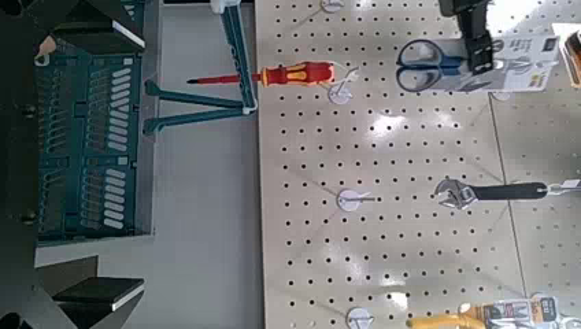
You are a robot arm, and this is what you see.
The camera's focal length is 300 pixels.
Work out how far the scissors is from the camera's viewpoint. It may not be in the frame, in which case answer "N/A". about 421 millimetres
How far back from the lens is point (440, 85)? about 432 millimetres
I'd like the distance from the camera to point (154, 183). about 318 millimetres
